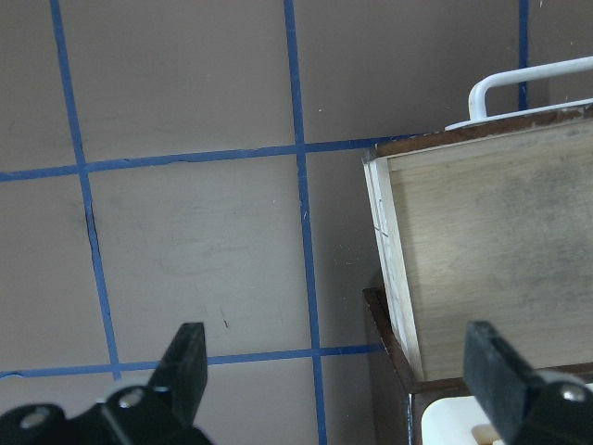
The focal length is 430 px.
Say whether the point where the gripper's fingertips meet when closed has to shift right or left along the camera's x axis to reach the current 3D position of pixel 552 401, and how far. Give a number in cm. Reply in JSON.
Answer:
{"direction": "right", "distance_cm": 4.3}

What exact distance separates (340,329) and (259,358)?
0.332ft

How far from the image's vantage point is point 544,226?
36.0cm

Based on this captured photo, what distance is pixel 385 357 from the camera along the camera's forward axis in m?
0.36

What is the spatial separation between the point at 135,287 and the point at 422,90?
38.6 centimetres

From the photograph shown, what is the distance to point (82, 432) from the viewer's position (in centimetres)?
9.6

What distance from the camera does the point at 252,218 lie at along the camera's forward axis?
0.48 m

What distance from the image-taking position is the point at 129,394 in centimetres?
9.9

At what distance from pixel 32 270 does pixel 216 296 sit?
21.1cm

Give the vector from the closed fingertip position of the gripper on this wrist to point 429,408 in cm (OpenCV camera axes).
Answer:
(7.0, 8.2, 12.0)

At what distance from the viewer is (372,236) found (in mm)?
486

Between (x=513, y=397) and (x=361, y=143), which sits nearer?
(x=513, y=397)

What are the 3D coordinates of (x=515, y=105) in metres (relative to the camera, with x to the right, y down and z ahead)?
(0.226, -0.124, 0.462)

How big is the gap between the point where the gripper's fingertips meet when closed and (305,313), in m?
0.35

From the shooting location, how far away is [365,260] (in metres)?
0.49

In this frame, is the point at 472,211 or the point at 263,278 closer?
the point at 472,211

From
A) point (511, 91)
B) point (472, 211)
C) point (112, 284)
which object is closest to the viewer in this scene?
point (472, 211)

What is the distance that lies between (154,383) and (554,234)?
0.35 m

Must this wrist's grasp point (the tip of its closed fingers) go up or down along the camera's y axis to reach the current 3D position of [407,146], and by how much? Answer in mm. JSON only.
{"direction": "up", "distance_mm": 89}

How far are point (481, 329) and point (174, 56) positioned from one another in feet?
1.40

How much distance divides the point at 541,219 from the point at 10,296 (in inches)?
22.09

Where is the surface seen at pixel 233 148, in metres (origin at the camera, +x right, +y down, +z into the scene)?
(-0.076, -0.079, 0.470)

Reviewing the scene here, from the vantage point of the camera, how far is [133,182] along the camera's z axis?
1.562ft

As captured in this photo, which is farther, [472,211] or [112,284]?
[112,284]

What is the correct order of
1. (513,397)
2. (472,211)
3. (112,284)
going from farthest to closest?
(112,284) → (472,211) → (513,397)

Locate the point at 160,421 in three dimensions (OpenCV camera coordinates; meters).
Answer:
(-0.029, 0.040, 0.086)

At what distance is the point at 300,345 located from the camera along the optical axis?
50.8 cm
